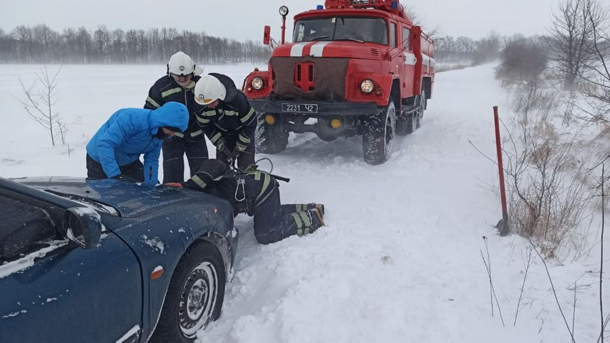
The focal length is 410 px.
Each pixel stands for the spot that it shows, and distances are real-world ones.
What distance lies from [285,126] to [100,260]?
513cm

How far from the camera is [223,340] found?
103 inches

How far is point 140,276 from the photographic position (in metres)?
2.04

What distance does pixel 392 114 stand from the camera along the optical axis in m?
7.02

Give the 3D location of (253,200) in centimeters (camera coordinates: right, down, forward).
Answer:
(-47, 26, 376)

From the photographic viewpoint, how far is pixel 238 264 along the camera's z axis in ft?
11.9

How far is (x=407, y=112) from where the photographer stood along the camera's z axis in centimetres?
799

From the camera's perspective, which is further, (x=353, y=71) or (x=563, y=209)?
(x=353, y=71)

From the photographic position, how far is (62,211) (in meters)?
1.78

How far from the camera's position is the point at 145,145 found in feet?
13.1

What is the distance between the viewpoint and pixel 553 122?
11.0m

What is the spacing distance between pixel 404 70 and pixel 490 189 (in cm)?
335

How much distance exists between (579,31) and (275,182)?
55.6 feet

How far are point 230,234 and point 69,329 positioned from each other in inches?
58.8

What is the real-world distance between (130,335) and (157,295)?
9.3 inches

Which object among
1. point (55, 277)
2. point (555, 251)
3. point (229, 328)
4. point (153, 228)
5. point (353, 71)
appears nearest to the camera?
point (55, 277)

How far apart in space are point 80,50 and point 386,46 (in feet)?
280

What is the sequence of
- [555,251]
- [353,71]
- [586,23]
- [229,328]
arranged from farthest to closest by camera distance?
1. [586,23]
2. [353,71]
3. [555,251]
4. [229,328]

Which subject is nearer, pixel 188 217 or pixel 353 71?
pixel 188 217

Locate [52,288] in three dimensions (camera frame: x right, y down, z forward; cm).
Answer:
(-98, 45, 160)

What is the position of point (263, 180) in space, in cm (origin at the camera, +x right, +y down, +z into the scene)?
(-38, 8, 376)

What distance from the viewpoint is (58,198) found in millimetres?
1841

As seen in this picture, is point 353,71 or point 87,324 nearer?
point 87,324
